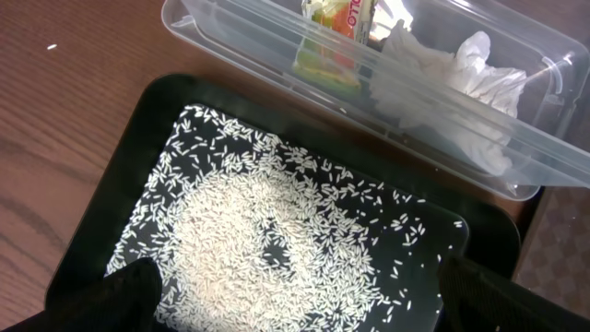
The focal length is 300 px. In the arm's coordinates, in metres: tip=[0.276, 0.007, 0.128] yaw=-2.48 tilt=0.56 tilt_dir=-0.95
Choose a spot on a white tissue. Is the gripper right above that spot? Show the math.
White tissue: at (492, 84)
Going straight down, the gripper lands at: (290, 229)
Error right in the picture ≈ 0.141 m
Error up in the picture ≈ 0.104 m
Picture right, in the arm's axes = (cos(yaw), sin(yaw)) = (cos(-2.48), sin(-2.48)) = (-0.789, -0.614)
Picture up, in the arm's axes = (-sin(yaw), cos(yaw)) = (0.614, -0.789)
Move = error right × picture right + error up × picture up = 0.141 × (-0.789, -0.614) + 0.104 × (0.614, -0.789) = (-0.047, -0.169) m
New position = tip + move = (0.276, 0.007) + (-0.047, -0.169) = (0.229, -0.162) m
Distance to move = √((-0.047)² + (-0.169)²) = 0.175 m
Lined up (within 0.02 m)? 0.175 ≥ 0.02, so no
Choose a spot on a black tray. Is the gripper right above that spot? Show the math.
Black tray: at (177, 90)
Going straight down, the gripper lands at: (290, 229)
Error right in the picture ≈ -0.085 m
Error up in the picture ≈ 0.101 m
Picture right, in the arm's axes = (cos(yaw), sin(yaw)) = (cos(-2.48), sin(-2.48)) = (-0.789, -0.614)
Picture up, in the arm's axes = (-sin(yaw), cos(yaw)) = (0.614, -0.789)
Move = error right × picture right + error up × picture up = -0.085 × (-0.789, -0.614) + 0.101 × (0.614, -0.789) = (0.129, -0.027) m
New position = tip + move = (0.276, 0.007) + (0.129, -0.027) = (0.405, -0.020) m
Distance to move = √(0.129² + (-0.027)²) = 0.132 m
Lined up (within 0.02 m)? 0.132 ≥ 0.02, so no
